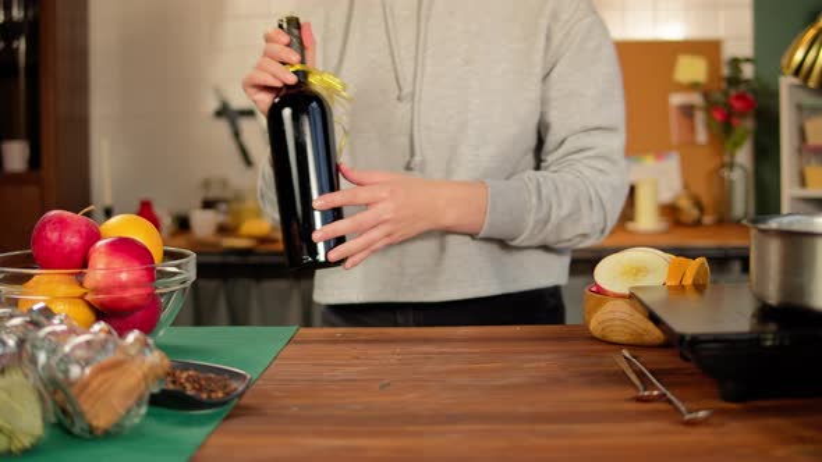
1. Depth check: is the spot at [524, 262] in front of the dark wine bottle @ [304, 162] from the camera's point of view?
No.
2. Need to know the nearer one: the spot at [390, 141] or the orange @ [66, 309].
The orange @ [66, 309].
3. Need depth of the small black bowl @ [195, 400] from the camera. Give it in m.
1.305 m.
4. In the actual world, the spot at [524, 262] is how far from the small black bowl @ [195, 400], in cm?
76.4 cm.
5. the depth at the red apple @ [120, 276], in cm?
143.5 cm.
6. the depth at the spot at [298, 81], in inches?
61.5 in.
